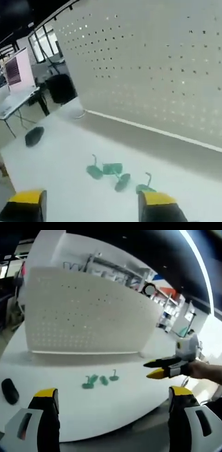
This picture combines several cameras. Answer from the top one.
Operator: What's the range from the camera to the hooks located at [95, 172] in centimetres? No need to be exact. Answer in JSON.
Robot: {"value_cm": 32}
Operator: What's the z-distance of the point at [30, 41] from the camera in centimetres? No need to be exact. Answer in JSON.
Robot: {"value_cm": 548}
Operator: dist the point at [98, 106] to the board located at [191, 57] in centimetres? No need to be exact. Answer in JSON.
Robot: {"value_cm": 35}
